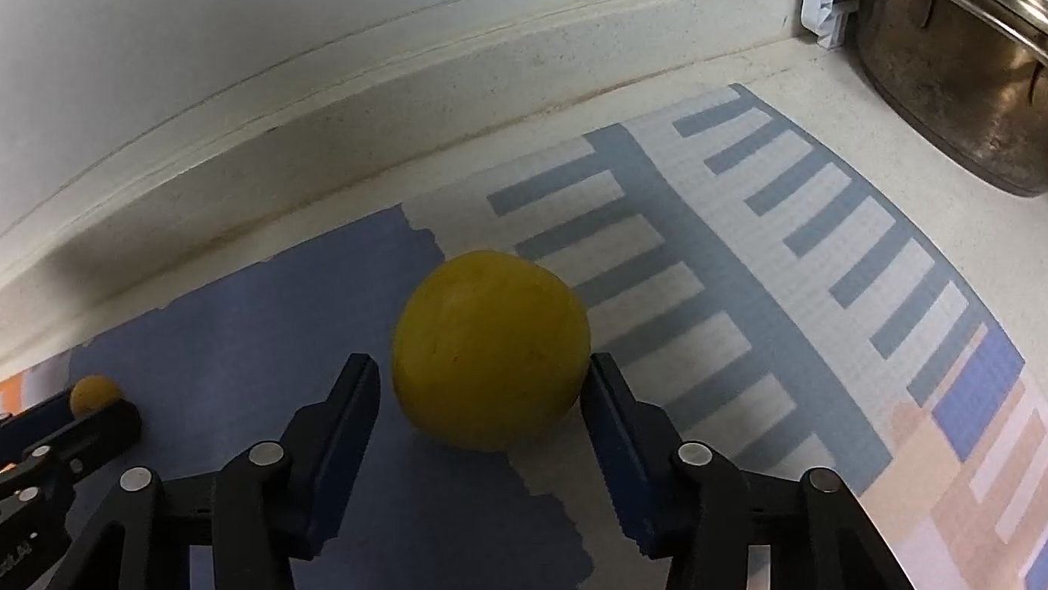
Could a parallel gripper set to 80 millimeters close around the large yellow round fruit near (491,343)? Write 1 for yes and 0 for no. 1
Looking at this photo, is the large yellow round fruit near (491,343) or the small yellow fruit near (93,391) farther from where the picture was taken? The more distant is the small yellow fruit.
